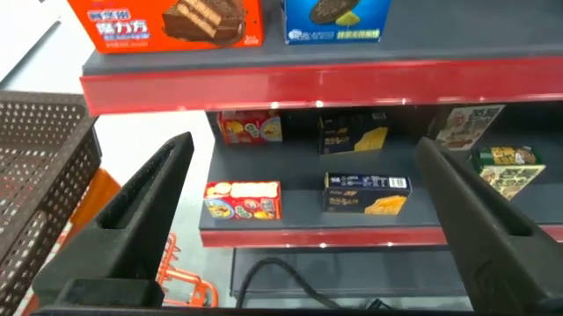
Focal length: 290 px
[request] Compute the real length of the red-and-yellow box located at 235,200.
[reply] 14.9 cm.
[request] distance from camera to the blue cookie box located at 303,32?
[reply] 27.1 cm.
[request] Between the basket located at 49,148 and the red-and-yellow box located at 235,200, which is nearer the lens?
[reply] The basket.
